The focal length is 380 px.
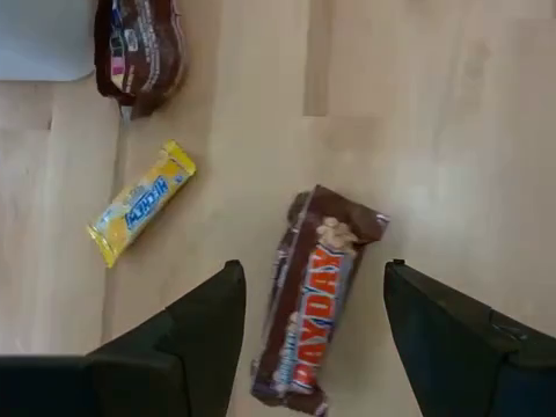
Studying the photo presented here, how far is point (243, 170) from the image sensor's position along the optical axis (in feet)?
0.58

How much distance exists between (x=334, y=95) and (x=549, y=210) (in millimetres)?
106

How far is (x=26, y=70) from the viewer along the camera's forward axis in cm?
17.6

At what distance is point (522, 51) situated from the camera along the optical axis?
0.533 ft

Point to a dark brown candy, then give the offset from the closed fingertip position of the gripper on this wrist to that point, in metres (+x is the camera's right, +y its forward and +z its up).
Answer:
(140, 52), offset (-0.072, 0.056, 0.088)

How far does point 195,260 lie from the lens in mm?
179

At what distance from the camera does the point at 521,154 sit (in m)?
0.16

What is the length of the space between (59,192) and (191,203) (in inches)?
2.79

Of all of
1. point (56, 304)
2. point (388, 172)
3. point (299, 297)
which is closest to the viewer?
point (299, 297)

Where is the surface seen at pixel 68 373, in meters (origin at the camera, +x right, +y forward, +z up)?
(-0.020, 0.035, -0.016)

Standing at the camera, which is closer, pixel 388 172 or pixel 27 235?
pixel 388 172

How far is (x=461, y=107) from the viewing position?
165 millimetres

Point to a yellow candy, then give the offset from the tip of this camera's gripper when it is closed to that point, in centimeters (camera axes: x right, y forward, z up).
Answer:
(140, 203), offset (-7.5, 6.6, 2.3)

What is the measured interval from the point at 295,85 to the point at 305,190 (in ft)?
0.16

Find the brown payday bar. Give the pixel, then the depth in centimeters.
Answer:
(312,304), 14.7 centimeters

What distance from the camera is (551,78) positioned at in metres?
0.16

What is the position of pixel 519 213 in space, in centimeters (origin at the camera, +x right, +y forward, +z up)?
(10.4, 15.9, -0.2)

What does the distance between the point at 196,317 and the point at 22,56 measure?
0.511 ft

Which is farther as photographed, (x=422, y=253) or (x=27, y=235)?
(x=27, y=235)

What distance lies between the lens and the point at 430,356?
7.9cm
